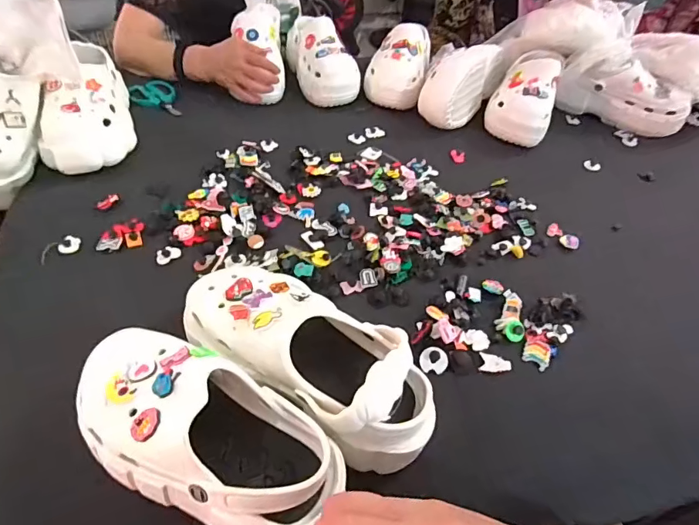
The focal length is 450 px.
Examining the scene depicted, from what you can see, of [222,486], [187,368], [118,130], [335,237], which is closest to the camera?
[222,486]

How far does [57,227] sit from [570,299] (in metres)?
0.65

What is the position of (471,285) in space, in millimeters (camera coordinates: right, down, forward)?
(153, 29, 568)

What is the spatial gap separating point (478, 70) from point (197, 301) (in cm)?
65.8

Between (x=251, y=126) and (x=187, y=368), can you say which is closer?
(x=187, y=368)

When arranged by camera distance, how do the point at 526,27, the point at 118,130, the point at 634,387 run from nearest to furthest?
the point at 118,130
the point at 526,27
the point at 634,387

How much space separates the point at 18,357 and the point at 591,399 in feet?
3.77

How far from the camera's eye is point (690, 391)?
925 millimetres

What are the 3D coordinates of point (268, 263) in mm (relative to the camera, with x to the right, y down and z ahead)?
(-100, 1, 558)

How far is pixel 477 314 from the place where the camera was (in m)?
0.54

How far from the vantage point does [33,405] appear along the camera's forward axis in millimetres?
408

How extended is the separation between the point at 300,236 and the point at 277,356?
25.7 cm

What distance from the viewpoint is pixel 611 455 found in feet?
3.54

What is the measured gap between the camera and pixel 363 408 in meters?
0.36

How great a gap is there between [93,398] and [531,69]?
83.2 cm

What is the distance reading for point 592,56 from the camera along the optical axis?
814mm

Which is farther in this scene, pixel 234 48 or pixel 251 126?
pixel 251 126

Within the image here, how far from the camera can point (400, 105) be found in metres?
0.86

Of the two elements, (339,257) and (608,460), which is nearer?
(339,257)

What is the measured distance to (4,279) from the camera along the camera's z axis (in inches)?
20.31

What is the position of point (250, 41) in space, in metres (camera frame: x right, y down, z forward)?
(-0.180, -0.402, 0.823)

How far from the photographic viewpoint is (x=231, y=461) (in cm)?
35.4

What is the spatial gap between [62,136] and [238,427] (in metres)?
0.51
